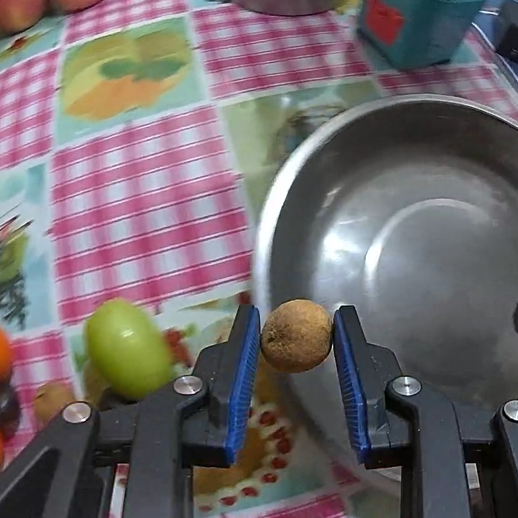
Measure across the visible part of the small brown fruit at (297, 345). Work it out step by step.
Real span ≈ 2.4 cm
Edges: (297, 299), (297, 373)
Apparent span = 373 - 299 = 74 px
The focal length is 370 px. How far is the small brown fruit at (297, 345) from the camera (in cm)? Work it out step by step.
Distance = focal length × real span / apparent span = 370 × 2.4 / 74 = 12.0 cm
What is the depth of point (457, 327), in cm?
18.9
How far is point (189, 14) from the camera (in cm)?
28.3
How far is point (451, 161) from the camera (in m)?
0.230
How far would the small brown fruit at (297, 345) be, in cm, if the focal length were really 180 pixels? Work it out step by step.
Distance = focal length × real span / apparent span = 180 × 2.4 / 74 = 5.8 cm
